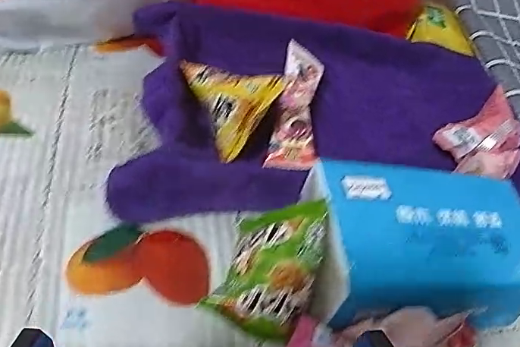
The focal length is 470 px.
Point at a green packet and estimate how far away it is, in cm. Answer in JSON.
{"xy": [270, 267], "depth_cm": 22.3}
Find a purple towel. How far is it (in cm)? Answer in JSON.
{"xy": [369, 80], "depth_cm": 41.5}
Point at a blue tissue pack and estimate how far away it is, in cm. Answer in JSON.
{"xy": [431, 241], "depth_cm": 22.6}
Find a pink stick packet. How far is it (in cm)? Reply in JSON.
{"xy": [297, 116], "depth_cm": 32.3}
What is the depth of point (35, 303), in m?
0.24
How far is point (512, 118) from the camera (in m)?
0.33
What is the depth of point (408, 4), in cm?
40.6
